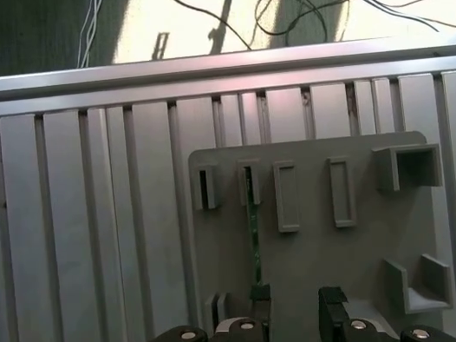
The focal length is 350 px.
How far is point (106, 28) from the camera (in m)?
1.143
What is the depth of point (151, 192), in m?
0.301
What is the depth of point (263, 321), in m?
0.116
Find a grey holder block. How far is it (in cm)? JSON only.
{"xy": [405, 166], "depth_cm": 29.5}
